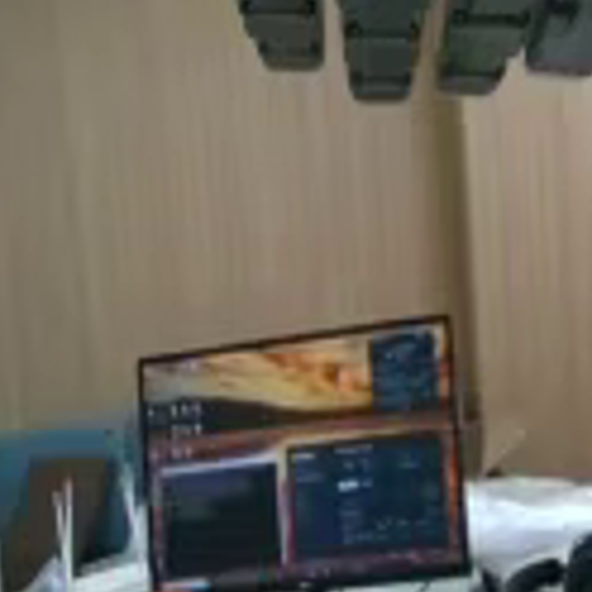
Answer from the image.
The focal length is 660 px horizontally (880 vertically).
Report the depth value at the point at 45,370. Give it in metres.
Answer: 2.82 m
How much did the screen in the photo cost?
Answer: The photo doesn't show what the screen cost, so I can't tell.
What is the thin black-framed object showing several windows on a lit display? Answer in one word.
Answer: Monitor
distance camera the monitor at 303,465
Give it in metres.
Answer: 1.09 m
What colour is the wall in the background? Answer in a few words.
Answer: Light brown or beige
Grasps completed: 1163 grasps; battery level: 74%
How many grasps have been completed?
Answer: 1163 grasps have been completed.
